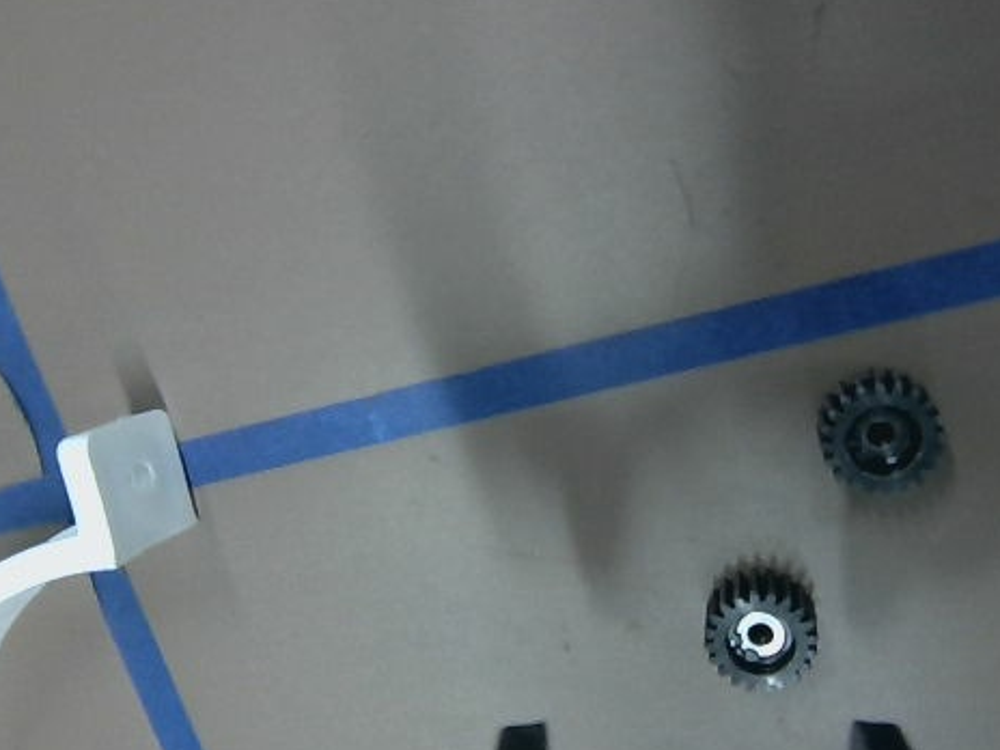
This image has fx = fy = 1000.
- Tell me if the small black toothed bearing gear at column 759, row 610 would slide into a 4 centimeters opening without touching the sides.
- Yes.
